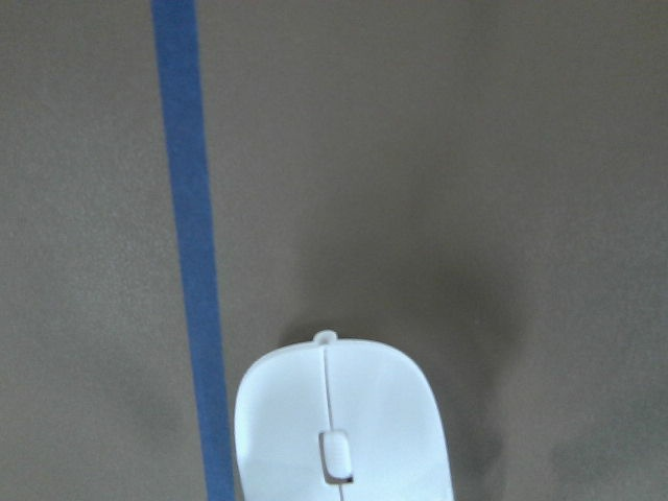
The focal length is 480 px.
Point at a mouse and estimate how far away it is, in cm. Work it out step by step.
Pixel: (337, 418)
Opposite edges: (234, 415), (439, 415)
Size in pixels = 439 − 234 = 205 px
Actual size ≈ 5.4 cm
Distance from the camera = focal length × actual size ÷ size in pixels = 480 × 5.4 ÷ 205 = 12.6 cm
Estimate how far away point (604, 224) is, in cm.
11.9
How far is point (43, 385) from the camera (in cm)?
16.2
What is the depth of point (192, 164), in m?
0.124
